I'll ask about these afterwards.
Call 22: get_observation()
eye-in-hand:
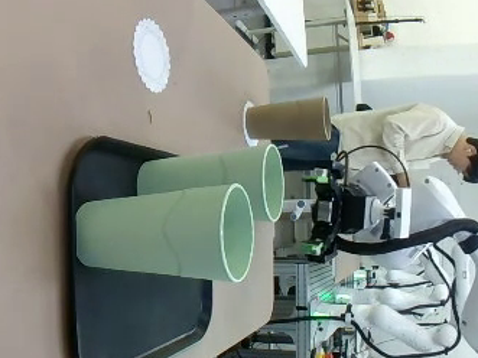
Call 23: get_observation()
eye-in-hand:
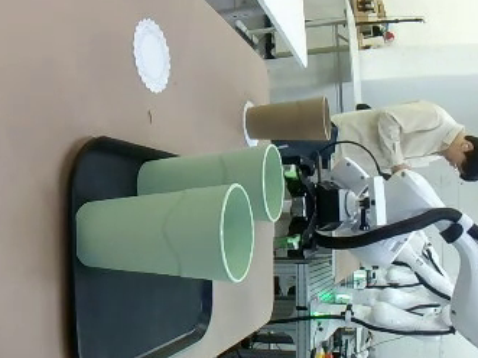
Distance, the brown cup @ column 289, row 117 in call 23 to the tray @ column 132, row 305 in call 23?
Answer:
0.539 m.
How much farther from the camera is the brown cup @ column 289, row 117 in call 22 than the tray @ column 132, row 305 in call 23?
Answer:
0.364 m.
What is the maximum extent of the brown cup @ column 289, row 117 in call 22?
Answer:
0.166 m.
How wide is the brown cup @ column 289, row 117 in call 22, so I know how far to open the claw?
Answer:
0.077 m.
